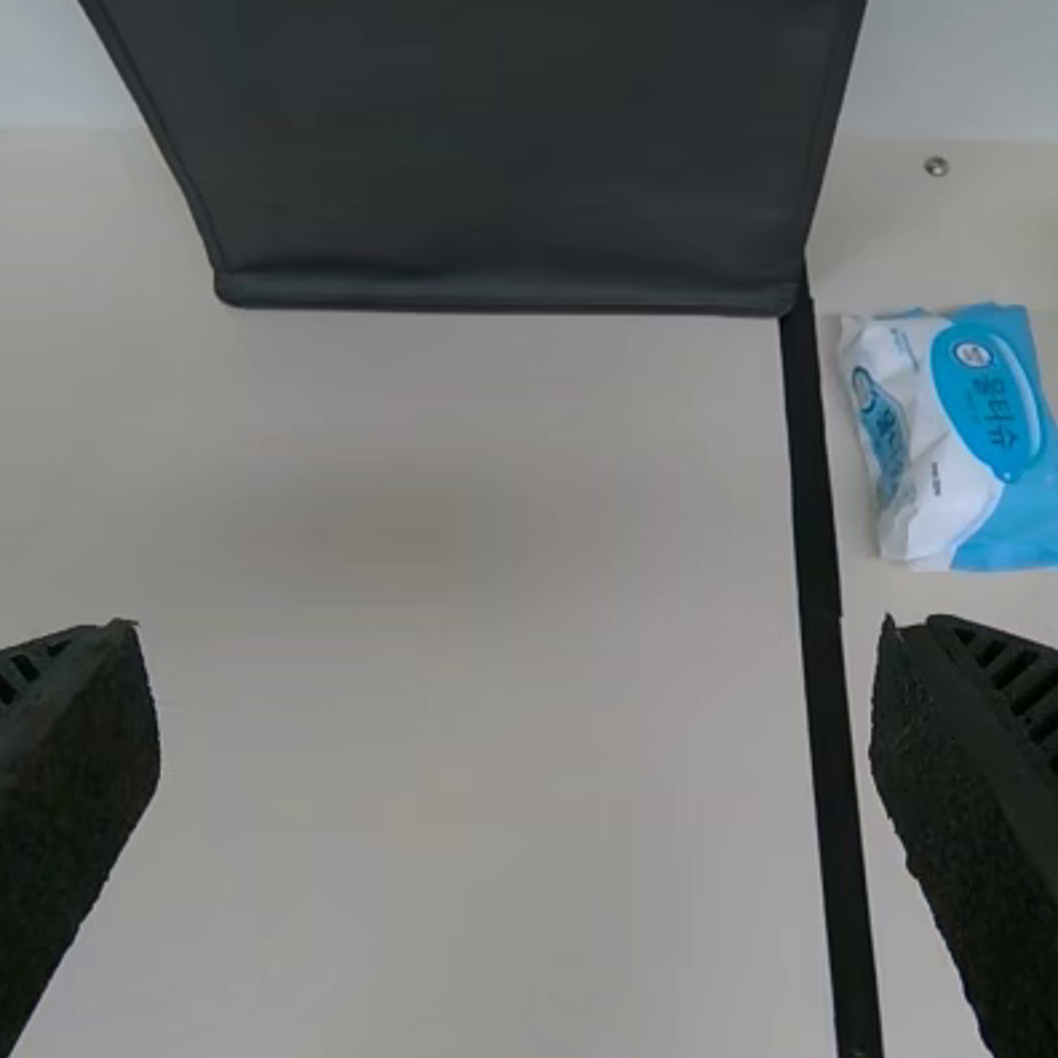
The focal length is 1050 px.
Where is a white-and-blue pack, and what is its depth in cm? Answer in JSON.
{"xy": [965, 450], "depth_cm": 44.2}
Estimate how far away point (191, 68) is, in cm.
42.1
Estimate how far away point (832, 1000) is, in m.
0.401
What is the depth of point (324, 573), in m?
0.476
